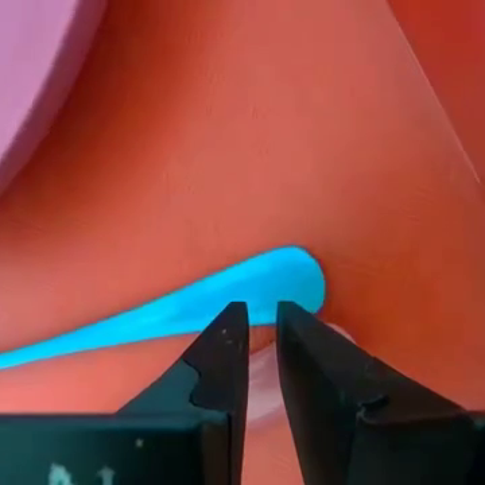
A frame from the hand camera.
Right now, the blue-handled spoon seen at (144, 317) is 4.5 cm from the gripper tips.
